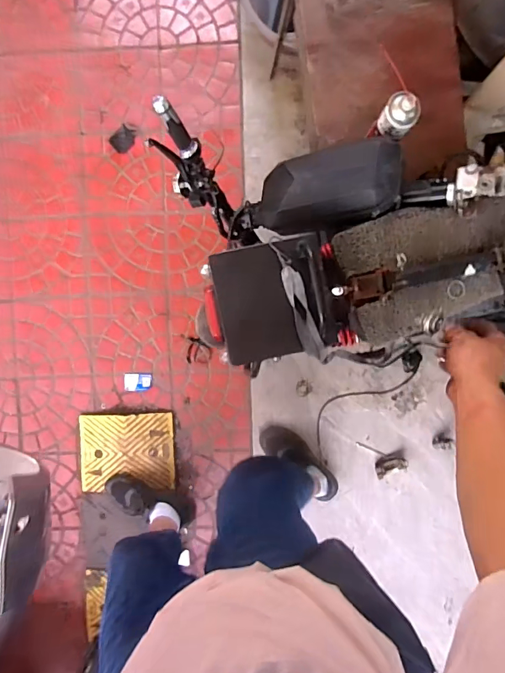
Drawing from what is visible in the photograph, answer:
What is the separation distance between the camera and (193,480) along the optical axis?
4.318 ft

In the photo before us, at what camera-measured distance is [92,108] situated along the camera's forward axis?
139.4 cm

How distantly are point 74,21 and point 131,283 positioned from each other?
81.9cm

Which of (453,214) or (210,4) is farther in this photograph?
(210,4)

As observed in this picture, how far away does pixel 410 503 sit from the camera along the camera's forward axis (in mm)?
1353

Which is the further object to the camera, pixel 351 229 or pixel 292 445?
pixel 292 445

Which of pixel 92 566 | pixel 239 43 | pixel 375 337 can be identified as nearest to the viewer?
pixel 375 337

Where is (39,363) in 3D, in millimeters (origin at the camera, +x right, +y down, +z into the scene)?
(-680, 90, 1351)

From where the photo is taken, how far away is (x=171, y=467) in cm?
132.0

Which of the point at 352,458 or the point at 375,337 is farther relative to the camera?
the point at 352,458

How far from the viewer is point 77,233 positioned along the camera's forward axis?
4.469 feet

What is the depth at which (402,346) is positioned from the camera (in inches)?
54.22

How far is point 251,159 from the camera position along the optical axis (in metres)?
1.385

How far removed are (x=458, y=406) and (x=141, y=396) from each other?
1005mm

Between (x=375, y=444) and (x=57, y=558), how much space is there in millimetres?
1101

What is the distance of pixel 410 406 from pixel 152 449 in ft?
2.725

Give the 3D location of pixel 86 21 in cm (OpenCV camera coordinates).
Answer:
(-50.9, -95.0, 142.3)

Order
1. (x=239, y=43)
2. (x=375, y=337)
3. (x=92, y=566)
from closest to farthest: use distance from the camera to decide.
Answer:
(x=375, y=337) → (x=92, y=566) → (x=239, y=43)

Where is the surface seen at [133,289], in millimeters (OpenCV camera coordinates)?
(-370, -139, 1346)

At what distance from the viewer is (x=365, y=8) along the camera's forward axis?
1.048 meters

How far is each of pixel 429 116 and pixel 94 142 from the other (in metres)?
0.950

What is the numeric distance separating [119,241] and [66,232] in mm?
177

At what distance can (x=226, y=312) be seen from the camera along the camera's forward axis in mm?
732
